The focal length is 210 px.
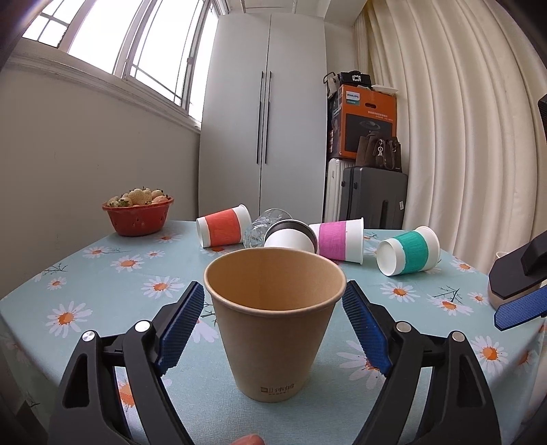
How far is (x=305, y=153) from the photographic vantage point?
153.6cm

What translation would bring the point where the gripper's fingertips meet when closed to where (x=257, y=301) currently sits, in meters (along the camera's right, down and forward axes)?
(-0.011, 0.012, 0.003)

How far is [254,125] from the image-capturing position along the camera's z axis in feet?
4.839

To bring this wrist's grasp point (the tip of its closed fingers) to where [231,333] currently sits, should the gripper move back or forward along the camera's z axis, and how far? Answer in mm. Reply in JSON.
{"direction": "back", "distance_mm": 47}

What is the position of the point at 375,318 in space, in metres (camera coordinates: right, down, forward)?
(0.043, 0.038, 0.076)

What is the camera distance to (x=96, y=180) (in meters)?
0.549

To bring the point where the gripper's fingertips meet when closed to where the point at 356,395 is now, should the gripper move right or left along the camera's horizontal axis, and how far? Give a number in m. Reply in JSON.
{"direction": "right", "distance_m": 0.055}

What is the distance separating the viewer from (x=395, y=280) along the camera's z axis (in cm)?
26.6

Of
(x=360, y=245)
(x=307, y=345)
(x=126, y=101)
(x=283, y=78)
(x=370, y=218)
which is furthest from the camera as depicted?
(x=283, y=78)

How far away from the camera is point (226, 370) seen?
0.126 m

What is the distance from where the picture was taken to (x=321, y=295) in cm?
11.5

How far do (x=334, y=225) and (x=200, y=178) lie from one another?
1.479 m

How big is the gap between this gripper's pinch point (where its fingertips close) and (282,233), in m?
0.126

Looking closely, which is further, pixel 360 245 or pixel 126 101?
pixel 126 101

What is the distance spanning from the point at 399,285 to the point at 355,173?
1026mm

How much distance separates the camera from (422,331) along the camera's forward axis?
0.154 metres

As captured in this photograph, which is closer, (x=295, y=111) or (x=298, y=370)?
(x=298, y=370)

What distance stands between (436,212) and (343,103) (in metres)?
0.900

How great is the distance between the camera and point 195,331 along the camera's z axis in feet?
0.532

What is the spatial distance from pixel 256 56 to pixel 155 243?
172.8 cm

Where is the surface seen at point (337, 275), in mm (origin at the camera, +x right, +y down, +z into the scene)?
(32, 24, 104)

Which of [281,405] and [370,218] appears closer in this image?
[281,405]

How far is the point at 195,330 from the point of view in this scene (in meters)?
0.164

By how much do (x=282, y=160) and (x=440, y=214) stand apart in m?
1.150

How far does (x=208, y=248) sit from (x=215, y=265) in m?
0.273

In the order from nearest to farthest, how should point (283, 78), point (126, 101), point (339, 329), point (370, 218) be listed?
point (339, 329), point (126, 101), point (370, 218), point (283, 78)

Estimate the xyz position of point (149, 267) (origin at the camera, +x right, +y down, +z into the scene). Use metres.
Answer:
(-0.186, 0.056, 0.272)
